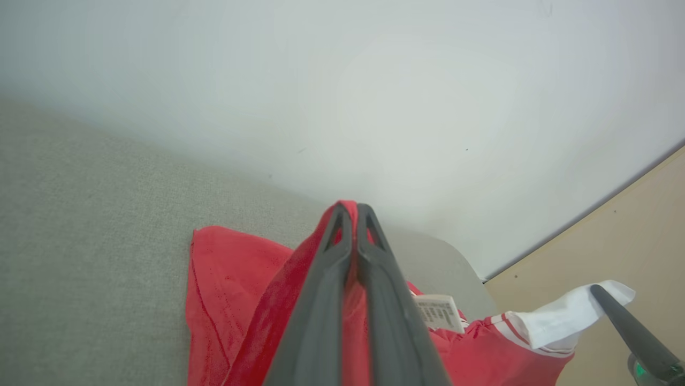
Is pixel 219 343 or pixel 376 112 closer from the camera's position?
pixel 219 343

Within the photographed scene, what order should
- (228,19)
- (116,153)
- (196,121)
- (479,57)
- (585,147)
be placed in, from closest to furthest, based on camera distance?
1. (116,153)
2. (228,19)
3. (196,121)
4. (479,57)
5. (585,147)

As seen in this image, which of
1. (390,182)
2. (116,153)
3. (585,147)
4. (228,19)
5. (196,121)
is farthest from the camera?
(585,147)

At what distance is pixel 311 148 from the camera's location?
1.792ft

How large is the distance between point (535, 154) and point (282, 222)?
775mm

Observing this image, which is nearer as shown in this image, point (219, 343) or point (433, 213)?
point (219, 343)

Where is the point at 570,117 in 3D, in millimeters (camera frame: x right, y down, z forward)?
(620, -236, 695)

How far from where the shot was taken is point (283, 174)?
0.57 metres

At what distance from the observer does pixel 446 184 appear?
2.408ft

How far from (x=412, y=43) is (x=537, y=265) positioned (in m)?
1.12

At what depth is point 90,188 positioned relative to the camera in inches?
8.90

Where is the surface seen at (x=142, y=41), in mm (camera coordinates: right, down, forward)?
(-291, -232, 355)

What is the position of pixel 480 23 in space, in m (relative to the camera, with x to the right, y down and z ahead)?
(0.253, -0.338, 0.476)

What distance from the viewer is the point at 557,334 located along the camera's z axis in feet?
0.83

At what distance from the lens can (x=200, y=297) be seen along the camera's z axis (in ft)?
0.72

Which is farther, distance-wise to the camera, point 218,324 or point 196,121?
point 196,121

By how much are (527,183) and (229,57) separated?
901mm

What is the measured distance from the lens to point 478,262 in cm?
112.3

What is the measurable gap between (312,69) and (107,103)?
0.33m

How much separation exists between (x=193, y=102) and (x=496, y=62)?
0.59 metres

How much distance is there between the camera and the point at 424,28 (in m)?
0.45

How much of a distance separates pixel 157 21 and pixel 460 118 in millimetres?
591

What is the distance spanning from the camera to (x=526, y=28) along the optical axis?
508mm
